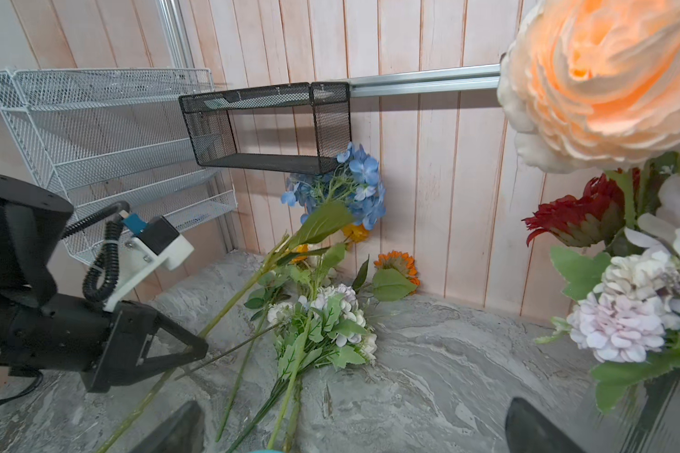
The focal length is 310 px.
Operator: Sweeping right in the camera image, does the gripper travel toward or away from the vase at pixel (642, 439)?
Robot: toward
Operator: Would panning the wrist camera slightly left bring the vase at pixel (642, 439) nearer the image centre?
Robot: no
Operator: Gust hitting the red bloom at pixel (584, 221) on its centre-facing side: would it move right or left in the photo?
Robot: right
